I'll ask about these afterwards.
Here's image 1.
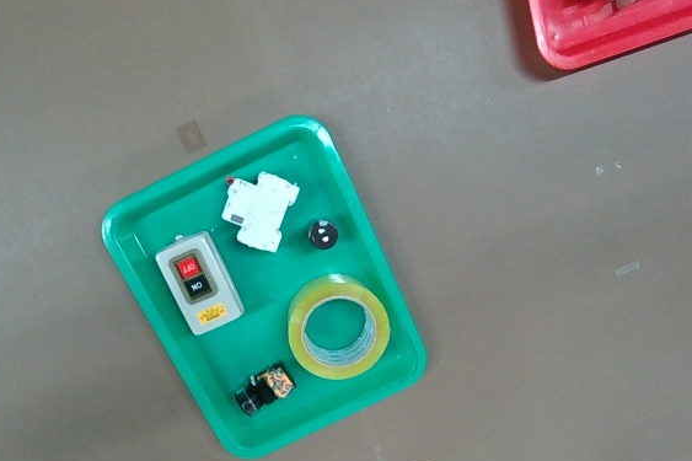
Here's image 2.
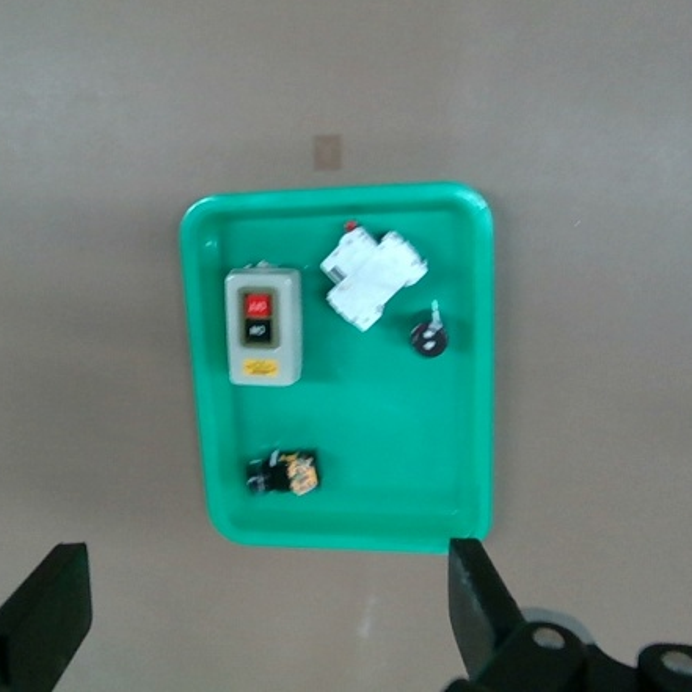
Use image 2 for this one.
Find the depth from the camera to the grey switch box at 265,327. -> 19.7 inches.
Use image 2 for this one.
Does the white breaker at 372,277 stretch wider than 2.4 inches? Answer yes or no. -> Yes.
